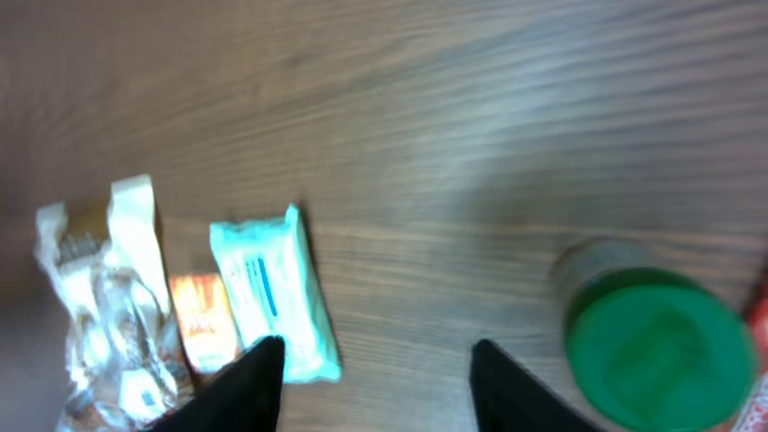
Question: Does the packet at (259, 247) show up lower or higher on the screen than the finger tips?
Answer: higher

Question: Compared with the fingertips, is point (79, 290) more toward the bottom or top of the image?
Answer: top

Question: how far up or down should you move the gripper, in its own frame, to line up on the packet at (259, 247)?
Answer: 0.066 m down

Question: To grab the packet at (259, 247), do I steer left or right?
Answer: left

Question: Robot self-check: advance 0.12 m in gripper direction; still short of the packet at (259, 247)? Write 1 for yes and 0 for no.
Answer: 1

